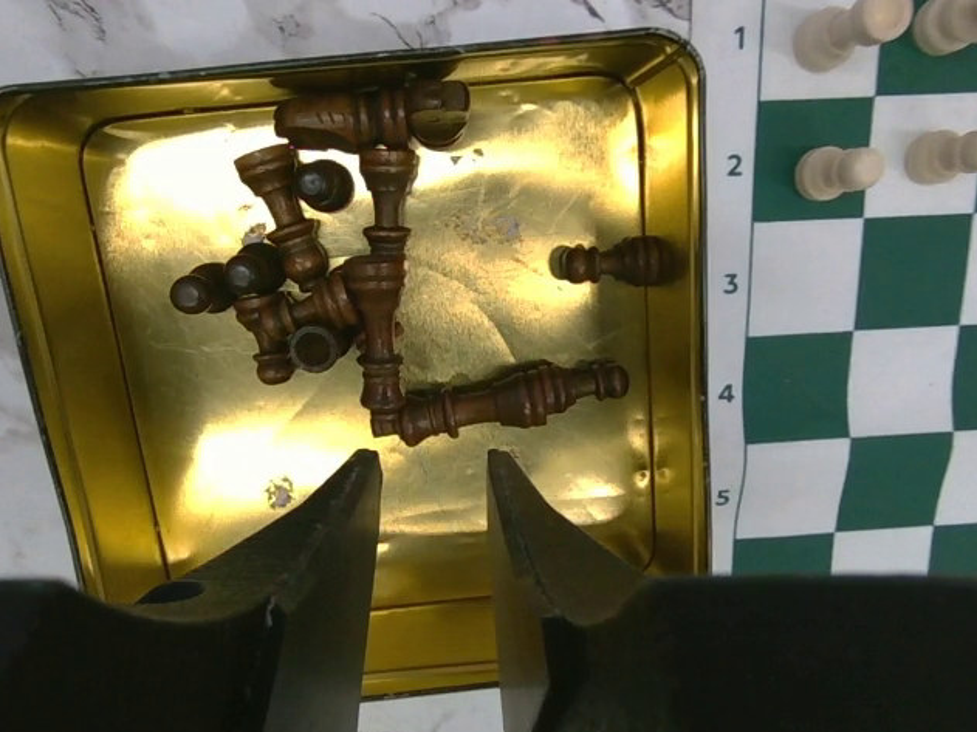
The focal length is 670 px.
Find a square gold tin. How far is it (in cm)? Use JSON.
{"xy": [191, 449], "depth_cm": 22.1}
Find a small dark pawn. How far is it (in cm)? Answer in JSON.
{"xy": [324, 178], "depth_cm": 18.0}
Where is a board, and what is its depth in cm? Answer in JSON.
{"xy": [911, 301], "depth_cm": 22.2}
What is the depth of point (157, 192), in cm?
20.3
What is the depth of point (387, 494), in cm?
22.8
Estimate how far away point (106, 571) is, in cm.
18.6
